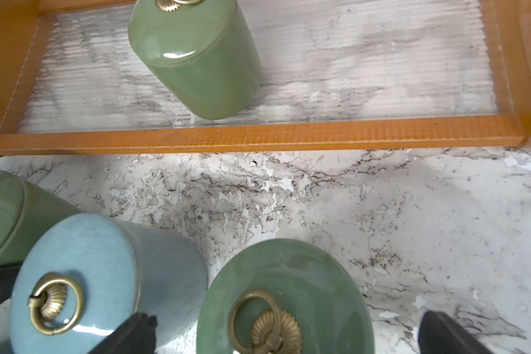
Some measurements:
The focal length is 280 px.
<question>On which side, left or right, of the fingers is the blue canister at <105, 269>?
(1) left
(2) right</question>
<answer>(1)</answer>
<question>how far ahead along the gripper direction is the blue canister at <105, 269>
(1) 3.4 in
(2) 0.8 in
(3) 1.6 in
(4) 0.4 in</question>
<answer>(3)</answer>
